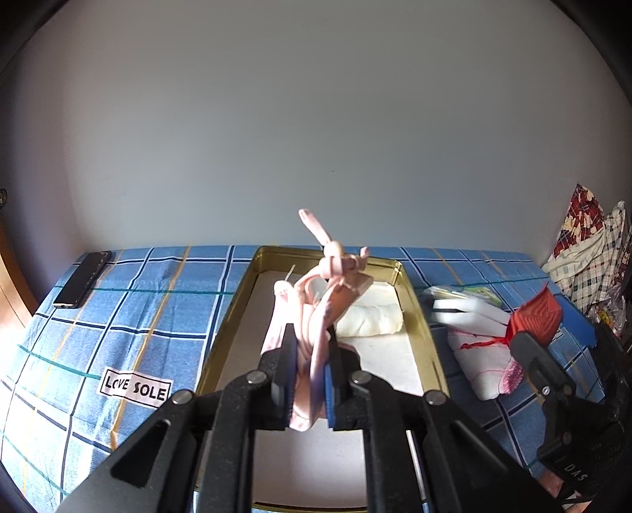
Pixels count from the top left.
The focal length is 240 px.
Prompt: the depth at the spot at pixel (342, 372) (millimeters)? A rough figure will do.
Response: 82

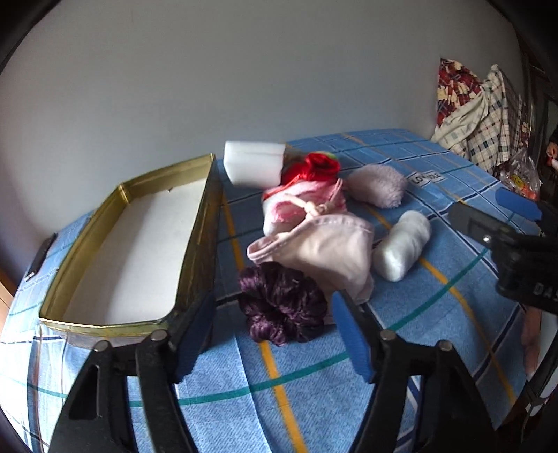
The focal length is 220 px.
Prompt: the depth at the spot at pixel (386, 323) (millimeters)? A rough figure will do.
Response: 127

